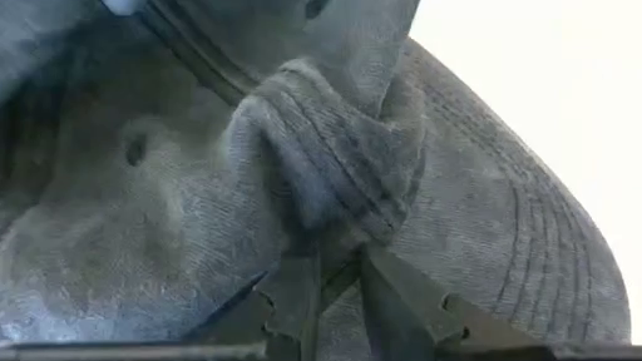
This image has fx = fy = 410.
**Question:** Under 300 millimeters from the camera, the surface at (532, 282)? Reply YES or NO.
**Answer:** YES

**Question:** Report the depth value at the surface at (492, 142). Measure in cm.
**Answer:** Looks like 14.7 centimeters.

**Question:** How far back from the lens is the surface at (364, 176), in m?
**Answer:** It's 0.117 meters away.

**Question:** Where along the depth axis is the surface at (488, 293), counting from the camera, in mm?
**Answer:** About 129 millimeters from the camera.

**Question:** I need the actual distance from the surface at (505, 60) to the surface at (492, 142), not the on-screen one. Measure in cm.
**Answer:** I get 7.2 centimeters.

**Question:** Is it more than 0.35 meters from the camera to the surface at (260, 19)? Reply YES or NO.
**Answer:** NO

